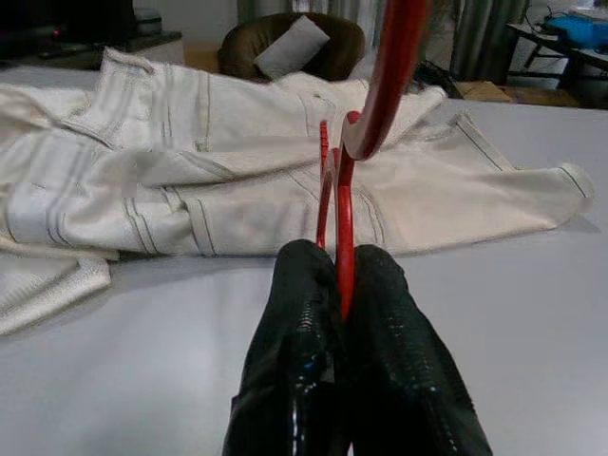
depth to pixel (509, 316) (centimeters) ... 25.3
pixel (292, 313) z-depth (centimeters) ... 6.6
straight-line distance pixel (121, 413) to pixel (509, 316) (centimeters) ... 23.7
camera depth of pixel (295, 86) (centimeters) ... 53.7
